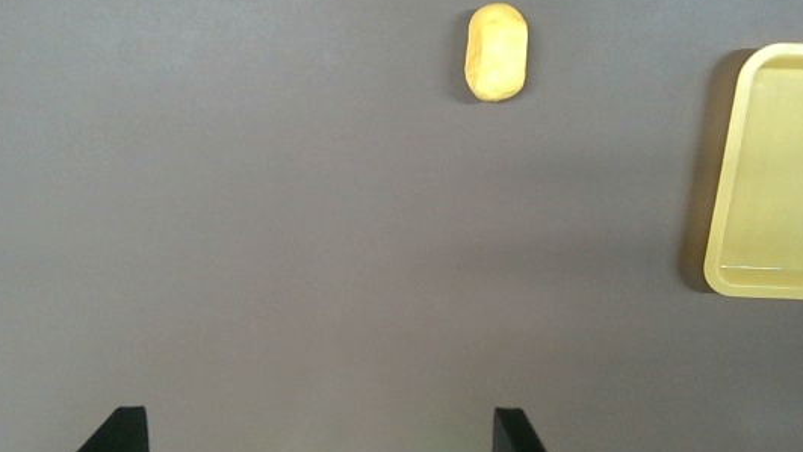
Prompt: The tray at x=771, y=248 stays put; if you carried the lumpy yellow potato there, would you move it right or left across the image?
Response: Right

Prompt: Vertically in the image, from the lumpy yellow potato to the tray at x=771, y=248: up or down?
Response: Down

Prompt: In the robot's view, is the lumpy yellow potato narrower than 40 millimetres?
Response: No

